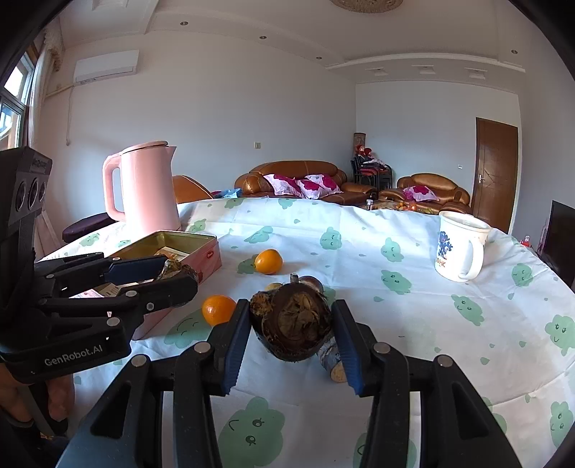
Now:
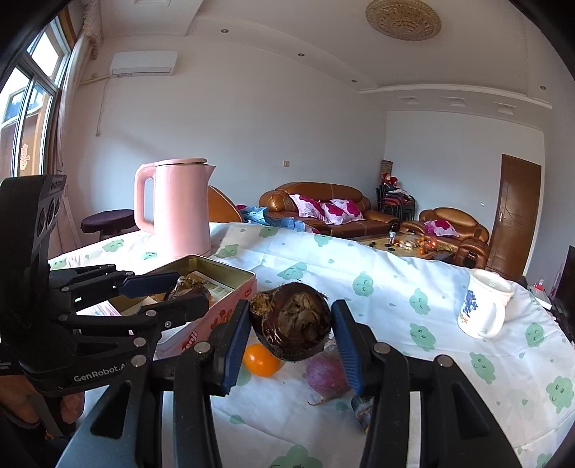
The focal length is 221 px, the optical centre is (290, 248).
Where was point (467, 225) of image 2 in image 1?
[446, 188]
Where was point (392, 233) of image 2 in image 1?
[369, 201]
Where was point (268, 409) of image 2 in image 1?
hidden
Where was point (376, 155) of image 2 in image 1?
[348, 128]
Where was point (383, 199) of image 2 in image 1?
[359, 171]
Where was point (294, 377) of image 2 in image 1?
hidden
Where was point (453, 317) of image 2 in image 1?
[430, 263]
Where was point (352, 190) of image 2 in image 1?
[326, 165]
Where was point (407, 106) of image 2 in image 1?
[376, 78]
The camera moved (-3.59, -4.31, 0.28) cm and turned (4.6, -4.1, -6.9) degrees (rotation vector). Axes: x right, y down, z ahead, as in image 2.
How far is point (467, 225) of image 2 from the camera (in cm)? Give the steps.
Same point in image 1: (446, 188)
Lens distortion: too large to triangulate
Depth ≈ 272.3 cm
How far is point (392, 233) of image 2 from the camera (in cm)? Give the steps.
Same point in image 1: (369, 201)
Lens distortion: too large to triangulate
Depth ≈ 193.1 cm
